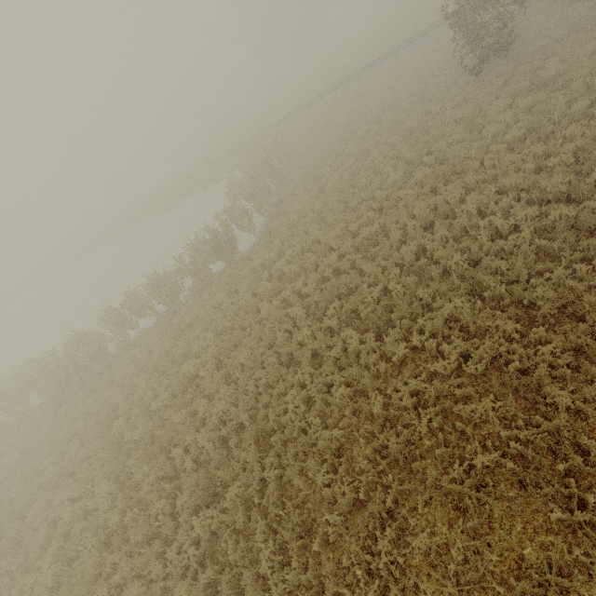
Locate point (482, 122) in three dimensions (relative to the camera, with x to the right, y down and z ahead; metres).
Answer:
(8.03, -7.63, 12.95)

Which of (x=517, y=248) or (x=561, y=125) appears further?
(x=561, y=125)

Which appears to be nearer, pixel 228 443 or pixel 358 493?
pixel 358 493

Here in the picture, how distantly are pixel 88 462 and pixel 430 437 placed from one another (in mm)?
12557

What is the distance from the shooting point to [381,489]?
6.04m

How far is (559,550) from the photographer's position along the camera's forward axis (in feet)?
14.0

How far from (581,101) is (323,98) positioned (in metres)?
24.0

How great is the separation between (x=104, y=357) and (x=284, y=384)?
12.7m

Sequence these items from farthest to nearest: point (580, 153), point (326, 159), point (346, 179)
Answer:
1. point (326, 159)
2. point (346, 179)
3. point (580, 153)

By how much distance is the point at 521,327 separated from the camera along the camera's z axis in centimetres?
668

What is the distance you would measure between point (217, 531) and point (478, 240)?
10644mm

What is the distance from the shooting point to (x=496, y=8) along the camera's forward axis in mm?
13320

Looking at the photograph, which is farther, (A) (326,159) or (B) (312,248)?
(A) (326,159)

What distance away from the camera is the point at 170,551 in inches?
293

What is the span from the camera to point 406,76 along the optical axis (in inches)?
835

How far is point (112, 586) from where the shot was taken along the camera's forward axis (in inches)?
301

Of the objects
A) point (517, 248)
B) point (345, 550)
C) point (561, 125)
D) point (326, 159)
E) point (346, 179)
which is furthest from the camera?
point (326, 159)

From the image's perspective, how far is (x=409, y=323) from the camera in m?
8.28

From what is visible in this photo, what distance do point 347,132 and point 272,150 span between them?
6129 millimetres

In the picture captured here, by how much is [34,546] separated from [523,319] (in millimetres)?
15561

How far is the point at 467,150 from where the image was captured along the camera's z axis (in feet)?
38.8

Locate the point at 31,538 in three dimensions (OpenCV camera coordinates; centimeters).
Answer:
(-853, 770, 953)

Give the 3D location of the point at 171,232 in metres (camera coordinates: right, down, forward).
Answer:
(-12.53, -6.52, 29.59)
